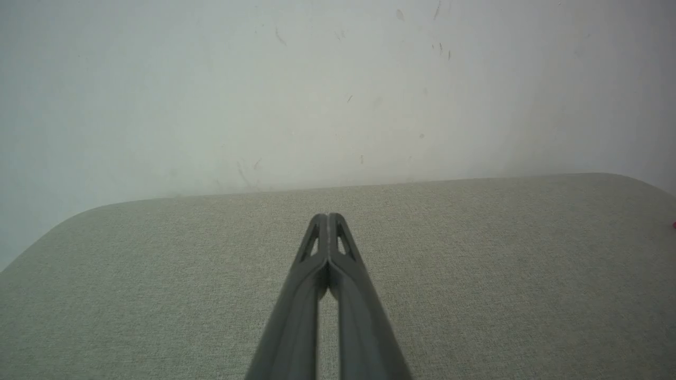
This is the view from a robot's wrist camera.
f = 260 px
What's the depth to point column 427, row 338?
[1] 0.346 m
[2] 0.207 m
2

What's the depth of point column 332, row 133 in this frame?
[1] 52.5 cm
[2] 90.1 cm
1

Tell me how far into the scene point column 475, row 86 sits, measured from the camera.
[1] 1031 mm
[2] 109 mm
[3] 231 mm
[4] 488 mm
4

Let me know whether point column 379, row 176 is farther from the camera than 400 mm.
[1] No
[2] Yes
2

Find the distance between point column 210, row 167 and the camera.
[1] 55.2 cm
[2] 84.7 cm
1

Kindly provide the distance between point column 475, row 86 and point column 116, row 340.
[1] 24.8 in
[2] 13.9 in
1

